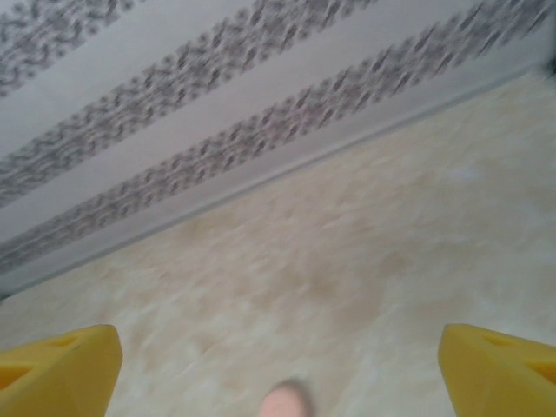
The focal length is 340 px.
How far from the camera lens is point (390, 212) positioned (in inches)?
16.43

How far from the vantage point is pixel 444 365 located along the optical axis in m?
0.092

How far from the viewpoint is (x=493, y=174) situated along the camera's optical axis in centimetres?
38.2

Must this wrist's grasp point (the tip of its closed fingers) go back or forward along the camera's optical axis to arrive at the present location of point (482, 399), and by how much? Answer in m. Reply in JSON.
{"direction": "back", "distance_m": 0.018}

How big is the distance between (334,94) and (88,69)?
0.350 m

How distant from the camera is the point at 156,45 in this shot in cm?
45.1

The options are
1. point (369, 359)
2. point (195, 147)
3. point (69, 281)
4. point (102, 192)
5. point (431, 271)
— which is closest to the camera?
point (369, 359)

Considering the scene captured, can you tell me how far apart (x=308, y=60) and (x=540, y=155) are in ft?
0.995

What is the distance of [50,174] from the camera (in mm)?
591

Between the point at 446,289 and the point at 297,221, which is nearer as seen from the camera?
the point at 446,289

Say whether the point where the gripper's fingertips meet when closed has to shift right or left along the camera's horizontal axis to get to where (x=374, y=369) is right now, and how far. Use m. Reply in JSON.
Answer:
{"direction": "right", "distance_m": 0.088}

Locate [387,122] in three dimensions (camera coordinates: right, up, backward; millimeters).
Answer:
(173, 142, -537)

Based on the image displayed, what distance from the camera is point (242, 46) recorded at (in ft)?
1.492

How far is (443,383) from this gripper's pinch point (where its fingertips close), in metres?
0.254

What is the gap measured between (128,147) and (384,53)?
418 millimetres

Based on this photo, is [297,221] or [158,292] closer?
[297,221]

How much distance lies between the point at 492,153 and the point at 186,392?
0.455m

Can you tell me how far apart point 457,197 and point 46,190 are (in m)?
0.668

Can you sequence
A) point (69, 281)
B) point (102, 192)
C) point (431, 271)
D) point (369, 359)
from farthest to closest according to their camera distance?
point (69, 281)
point (102, 192)
point (431, 271)
point (369, 359)

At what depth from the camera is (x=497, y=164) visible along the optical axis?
0.387m

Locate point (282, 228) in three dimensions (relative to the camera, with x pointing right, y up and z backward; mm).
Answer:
(7, -24, -490)

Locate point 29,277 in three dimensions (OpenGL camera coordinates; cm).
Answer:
(-57.9, -15.2, -78.8)

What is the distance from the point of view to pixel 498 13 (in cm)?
43.4

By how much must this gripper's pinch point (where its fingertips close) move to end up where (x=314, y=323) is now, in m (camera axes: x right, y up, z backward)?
(0.038, -0.086, -0.278)

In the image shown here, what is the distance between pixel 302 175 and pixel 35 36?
407 millimetres

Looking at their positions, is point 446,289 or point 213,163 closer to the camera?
point 446,289

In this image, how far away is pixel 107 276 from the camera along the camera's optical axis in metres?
0.634
